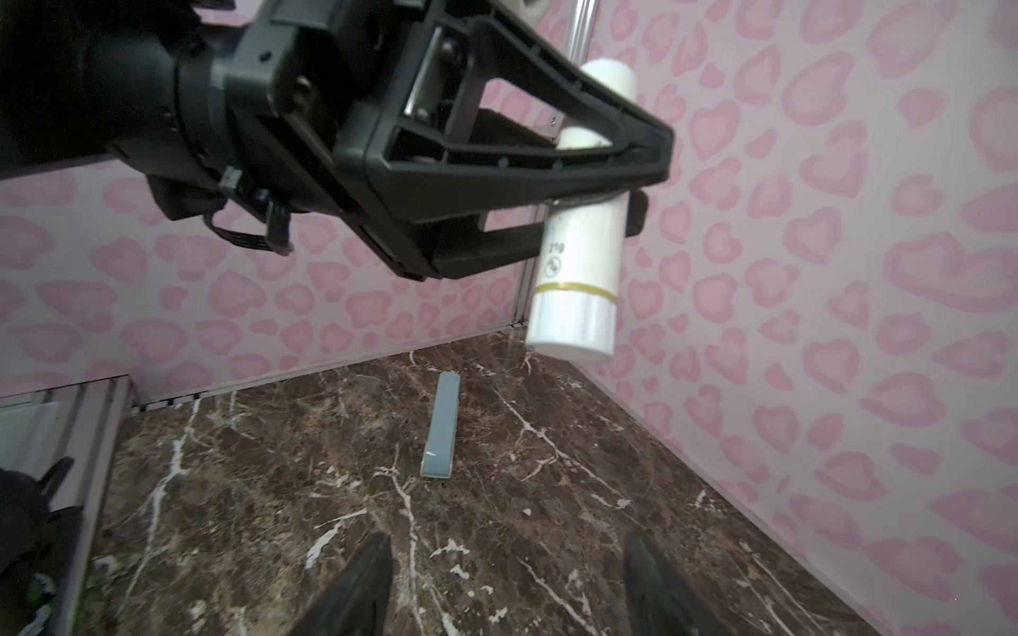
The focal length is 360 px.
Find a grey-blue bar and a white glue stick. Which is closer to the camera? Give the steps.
Grey-blue bar: at (440, 429), depth: about 48.4 cm
White glue stick: at (578, 309), depth: about 9.6 cm
Compare the depths: 9.6 < 48.4
Answer: white glue stick
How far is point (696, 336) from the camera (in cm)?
58.6
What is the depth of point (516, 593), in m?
0.39
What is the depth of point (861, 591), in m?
0.46
